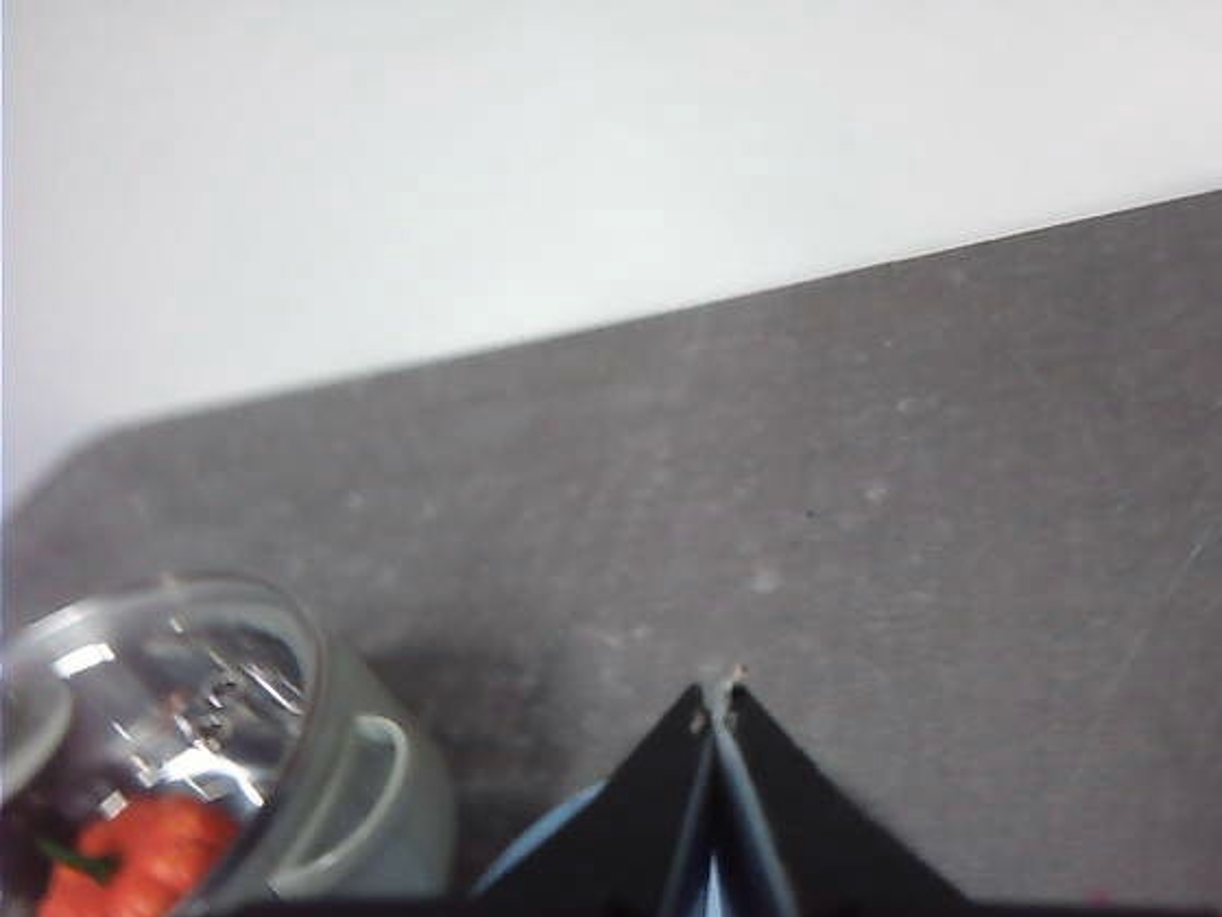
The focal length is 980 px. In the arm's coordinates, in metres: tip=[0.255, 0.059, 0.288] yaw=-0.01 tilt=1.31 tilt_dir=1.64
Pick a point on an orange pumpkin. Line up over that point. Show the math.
Orange pumpkin: at (138, 876)
Going straight down, the gripper lands: below the image
Gap right in the image ≈ -0.277 m
Gap up in the image ≈ 0.129 m
Image right, in the arm's axes = (cos(yaw), sin(yaw)) = (cos(-0.01), sin(-0.01)) = (1.000, -0.010)
Image up, in the arm's axes = (-sin(yaw), cos(yaw)) = (0.010, 1.000)
Move = gap right × image right + gap up × image up = -0.277 × (1.000, -0.010) + 0.129 × (0.010, 1.000) = (-0.276, 0.132) m
New position = tip + move = (0.255, 0.059) + (-0.276, 0.132) = (-0.021, 0.191) m
Length of the move = √((-0.276)² + 0.132²) = 0.306 m
Lined up to begin with (within 0.02 m)? 0.306 ≥ 0.02, so no
